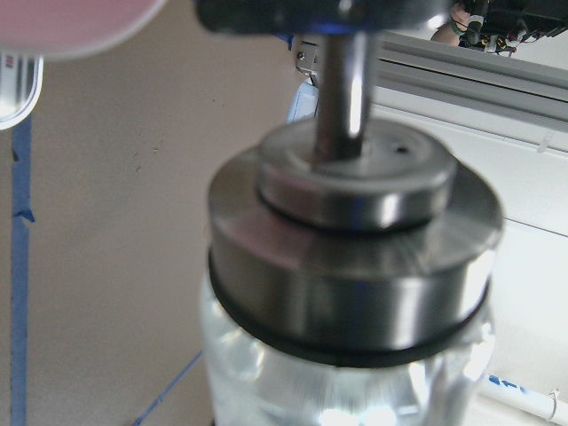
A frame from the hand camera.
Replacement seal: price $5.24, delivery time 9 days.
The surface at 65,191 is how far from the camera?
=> About 228 mm
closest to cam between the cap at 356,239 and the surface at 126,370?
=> The cap at 356,239
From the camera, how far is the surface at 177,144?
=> About 324 mm
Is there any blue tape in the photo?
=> Yes, there is.
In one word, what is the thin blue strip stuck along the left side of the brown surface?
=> Tape
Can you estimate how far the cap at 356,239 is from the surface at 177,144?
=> About 179 mm
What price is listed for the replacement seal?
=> $5.24
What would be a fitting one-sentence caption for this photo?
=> A close-up of a clear container with a shiny metal top, above a brown surface marked with blue tape.
